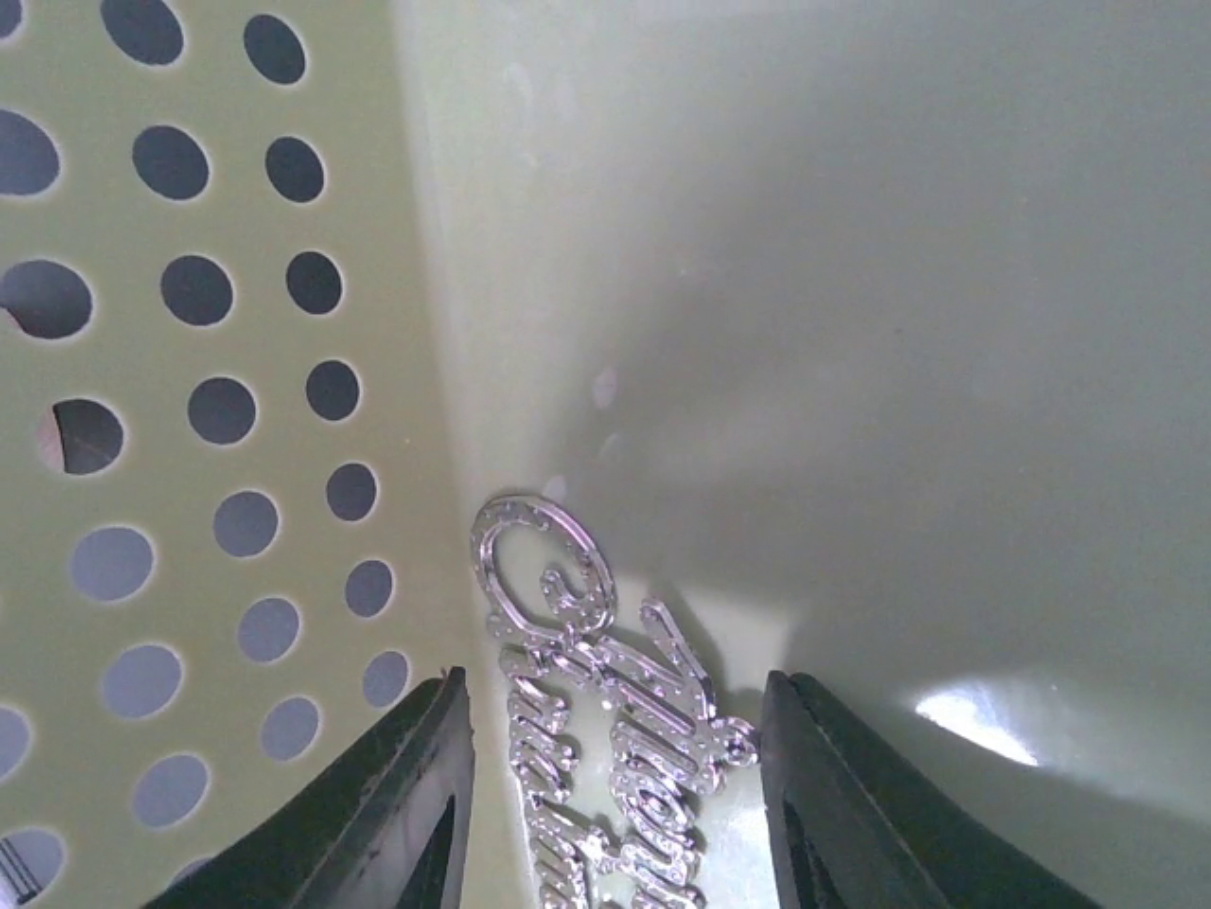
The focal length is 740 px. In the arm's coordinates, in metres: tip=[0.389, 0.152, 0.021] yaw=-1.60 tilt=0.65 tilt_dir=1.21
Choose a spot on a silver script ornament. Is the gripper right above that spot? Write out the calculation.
Silver script ornament: pixel (653, 754)
Where the gripper would land: (673, 670)
Gap right in the image ≈ -0.004 m
Gap up in the image ≈ -0.016 m
Image right, in the arm's axes = (cos(yaw), sin(yaw)) = (cos(-1.60), sin(-1.60)) = (-0.029, -1.000)
Image up, in the arm's axes = (-sin(yaw), cos(yaw)) = (1.000, -0.029)
Move = gap right × image right + gap up × image up = -0.004 × (-0.029, -1.000) + (-0.016) × (1.000, -0.029) = (-0.016, 0.004) m
New position = tip + move = (0.389, 0.152) + (-0.016, 0.004) = (0.373, 0.156) m
Length of the move = √((-0.016)² + 0.004²) = 0.016 m
Lined up (within 0.02 m)? 0.016 < 0.02, so yes
